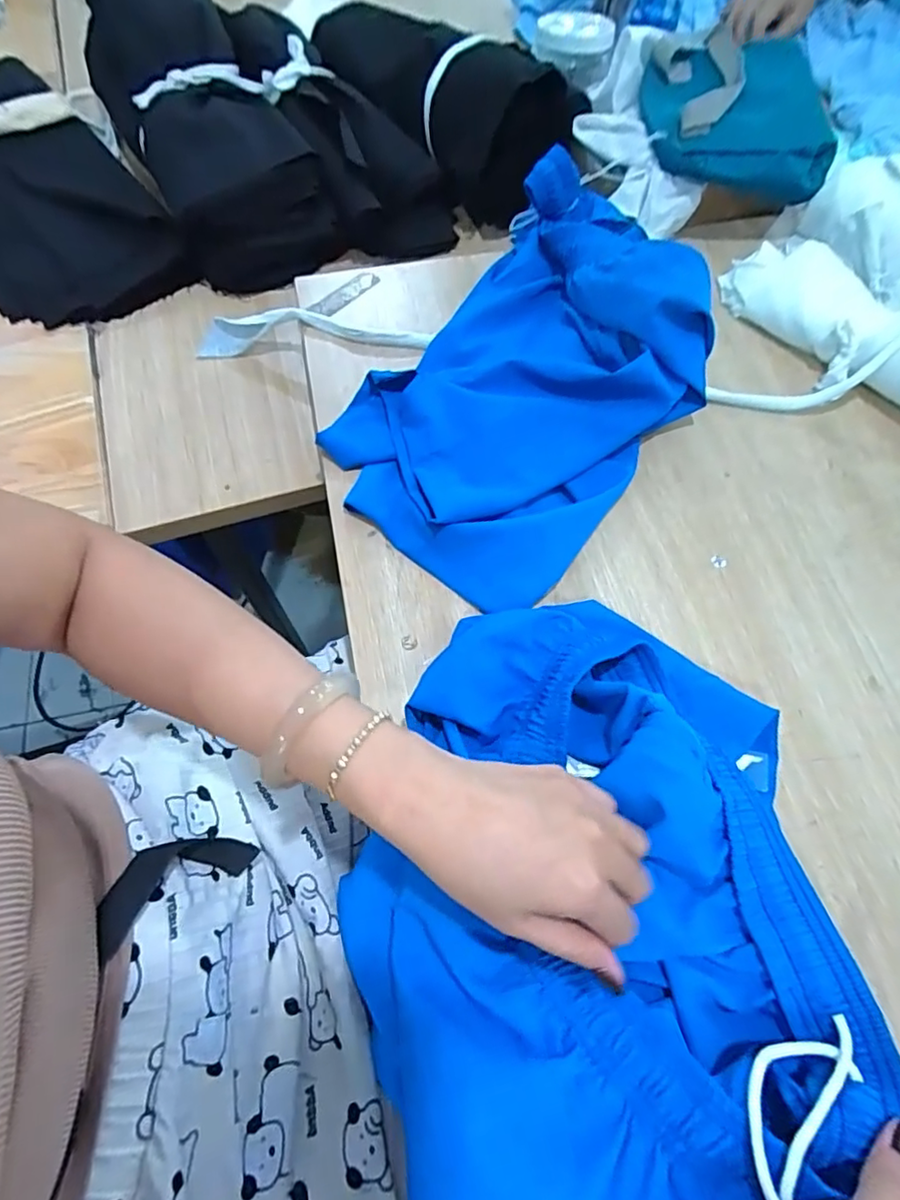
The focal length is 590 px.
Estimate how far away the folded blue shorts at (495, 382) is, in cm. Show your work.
Edge pixels: (677, 243), (416, 564)
Real size ≈ 36.0 cm
Size in the image = sqrt((677 - 416)^2 + (564 - 243)^2) = 414 px
Distance = focal length * real size / size in the image = 590 * 36.0 / 414 = 51.3 cm
